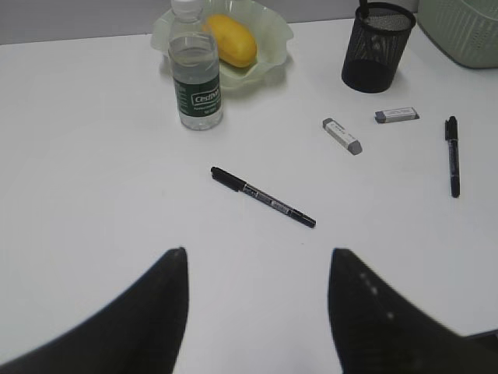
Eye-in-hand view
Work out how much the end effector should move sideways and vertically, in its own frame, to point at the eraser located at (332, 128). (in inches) 4.2 to the right and 2.2 down
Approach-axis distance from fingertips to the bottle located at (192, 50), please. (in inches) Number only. 13.9
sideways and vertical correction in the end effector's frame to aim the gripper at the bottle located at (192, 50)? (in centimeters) 6.8 to the left and 4.7 up
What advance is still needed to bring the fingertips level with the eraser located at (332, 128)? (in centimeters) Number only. 39.9
